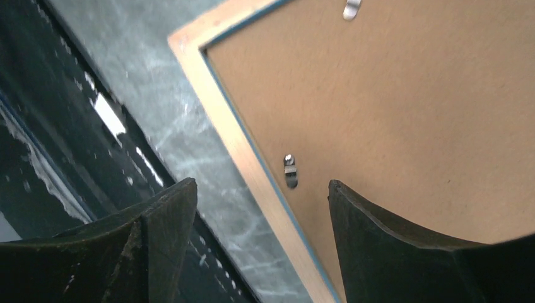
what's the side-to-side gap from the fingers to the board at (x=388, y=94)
7.9 cm right to line up with the board.
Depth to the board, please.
Its depth is about 17.3 cm.
